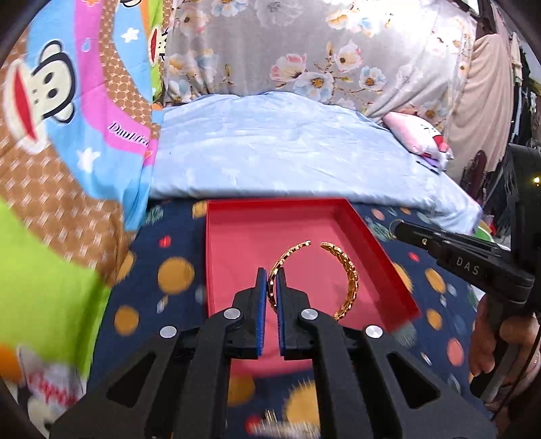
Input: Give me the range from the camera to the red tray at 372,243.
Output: 290 mm
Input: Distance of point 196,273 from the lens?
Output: 262 mm
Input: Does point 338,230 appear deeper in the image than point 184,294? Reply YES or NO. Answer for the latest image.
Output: YES
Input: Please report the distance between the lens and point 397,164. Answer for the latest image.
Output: 630 mm
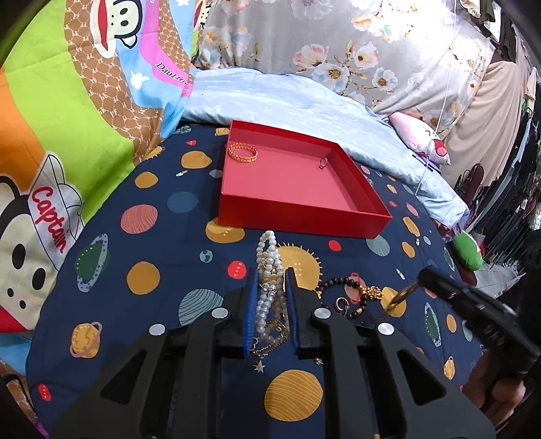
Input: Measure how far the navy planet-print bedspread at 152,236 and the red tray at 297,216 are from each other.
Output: 170 mm
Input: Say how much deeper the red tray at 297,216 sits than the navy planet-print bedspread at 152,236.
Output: 39 mm
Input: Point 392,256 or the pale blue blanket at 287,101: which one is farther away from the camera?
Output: the pale blue blanket at 287,101
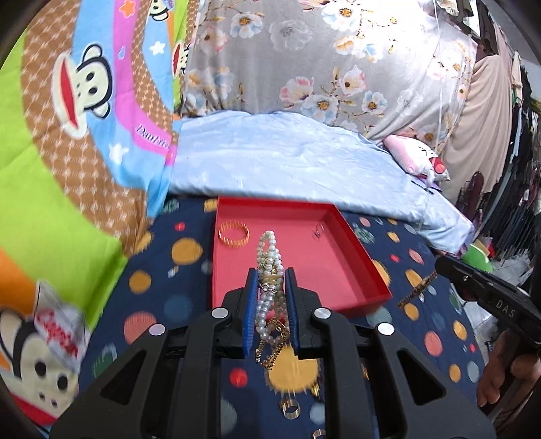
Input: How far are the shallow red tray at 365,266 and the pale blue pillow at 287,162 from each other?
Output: 412 mm
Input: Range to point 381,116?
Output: 1039 mm
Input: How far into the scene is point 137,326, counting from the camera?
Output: 198 mm
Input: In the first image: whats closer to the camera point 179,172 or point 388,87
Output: point 179,172
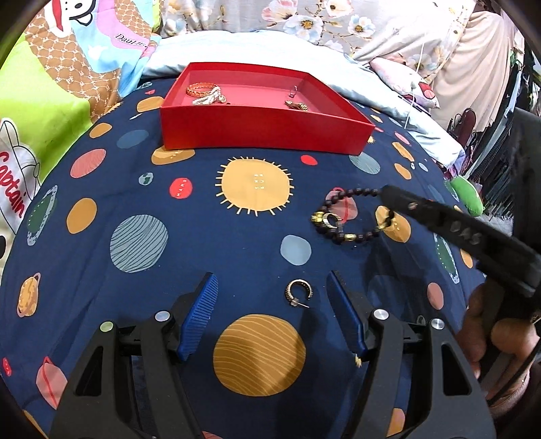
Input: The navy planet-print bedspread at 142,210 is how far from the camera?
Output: 142 mm
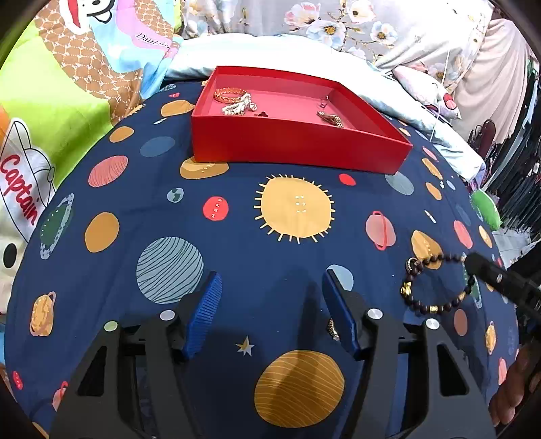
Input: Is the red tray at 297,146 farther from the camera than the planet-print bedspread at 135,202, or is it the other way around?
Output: the red tray
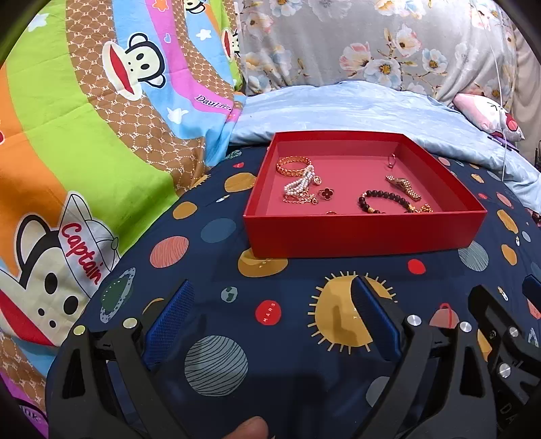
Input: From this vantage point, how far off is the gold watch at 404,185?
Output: 240 mm
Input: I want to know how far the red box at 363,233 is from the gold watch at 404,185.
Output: 148 mm
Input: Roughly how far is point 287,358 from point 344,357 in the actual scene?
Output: 38 mm
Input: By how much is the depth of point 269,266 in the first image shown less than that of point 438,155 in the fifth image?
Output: 77 mm
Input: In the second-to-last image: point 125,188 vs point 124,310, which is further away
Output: point 125,188
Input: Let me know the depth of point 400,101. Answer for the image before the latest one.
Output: 500 mm
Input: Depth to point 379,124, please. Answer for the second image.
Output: 1018 mm
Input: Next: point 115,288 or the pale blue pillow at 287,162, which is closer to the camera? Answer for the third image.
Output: point 115,288
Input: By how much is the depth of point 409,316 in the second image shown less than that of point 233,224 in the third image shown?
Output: 172 mm
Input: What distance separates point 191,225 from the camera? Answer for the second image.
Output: 232 mm
